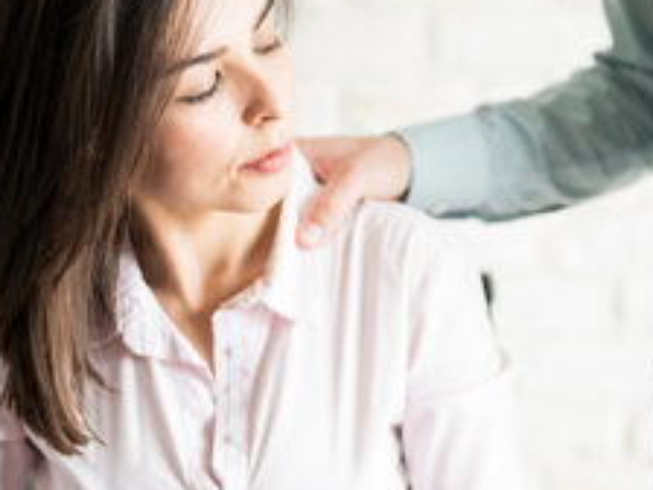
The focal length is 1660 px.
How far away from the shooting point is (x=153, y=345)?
1.38m

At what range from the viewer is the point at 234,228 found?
145 centimetres

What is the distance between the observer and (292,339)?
139 cm

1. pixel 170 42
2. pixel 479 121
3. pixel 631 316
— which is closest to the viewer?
pixel 170 42

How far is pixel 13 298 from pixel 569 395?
114 centimetres

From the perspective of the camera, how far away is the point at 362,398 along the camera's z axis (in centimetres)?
138

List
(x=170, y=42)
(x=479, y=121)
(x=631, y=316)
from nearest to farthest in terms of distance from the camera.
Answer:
(x=170, y=42) → (x=479, y=121) → (x=631, y=316)

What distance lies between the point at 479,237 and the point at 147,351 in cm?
100

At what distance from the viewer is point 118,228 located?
1.45 metres

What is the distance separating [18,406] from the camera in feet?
4.46

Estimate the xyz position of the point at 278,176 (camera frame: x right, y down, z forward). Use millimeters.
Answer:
(-39, -56, 1361)

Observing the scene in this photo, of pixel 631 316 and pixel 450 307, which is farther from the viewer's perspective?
pixel 631 316

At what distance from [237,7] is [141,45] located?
0.31ft

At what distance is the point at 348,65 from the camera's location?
231 cm

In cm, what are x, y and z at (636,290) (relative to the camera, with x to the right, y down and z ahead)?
(43, 6, 230)

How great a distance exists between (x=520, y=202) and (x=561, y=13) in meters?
0.66

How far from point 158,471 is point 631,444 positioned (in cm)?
113

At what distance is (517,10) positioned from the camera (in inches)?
89.6

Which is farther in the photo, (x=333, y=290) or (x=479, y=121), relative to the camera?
(x=479, y=121)

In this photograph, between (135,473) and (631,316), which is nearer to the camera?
(135,473)

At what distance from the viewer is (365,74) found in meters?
2.31

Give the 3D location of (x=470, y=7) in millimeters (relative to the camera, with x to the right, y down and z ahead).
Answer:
(198, -326, 2282)

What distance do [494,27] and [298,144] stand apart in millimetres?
769
